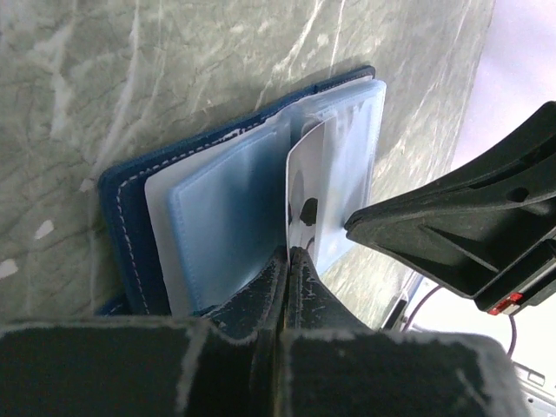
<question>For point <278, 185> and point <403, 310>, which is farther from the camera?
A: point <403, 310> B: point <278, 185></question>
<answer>A</answer>
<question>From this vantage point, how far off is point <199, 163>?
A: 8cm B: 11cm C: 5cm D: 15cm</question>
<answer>B</answer>
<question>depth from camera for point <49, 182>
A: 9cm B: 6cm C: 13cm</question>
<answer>A</answer>
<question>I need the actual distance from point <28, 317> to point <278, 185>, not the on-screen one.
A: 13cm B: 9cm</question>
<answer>B</answer>
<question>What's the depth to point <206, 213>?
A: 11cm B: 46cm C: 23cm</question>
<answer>A</answer>
